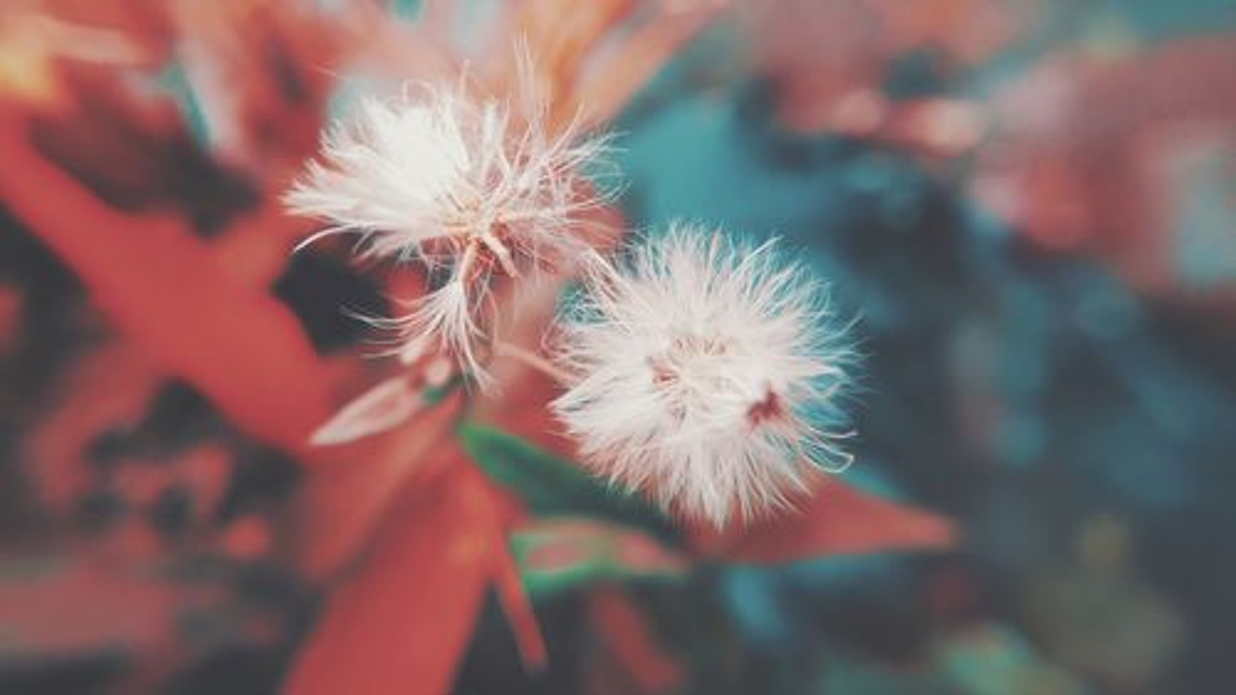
As the crow flies, the surface at 112,181 to the red leaf near 831,530 is 2.0 in.
From the viewpoint of this photo, the green leaf near 554,481 is 4.4 in away.
The distance between the lens and the flower stem near 535,362 is 4.3 in.
The range from the camera to the surface at 1019,191 is 4.4 in.
The red leaf near 831,530 has a depth from the camera of 4.5 in.
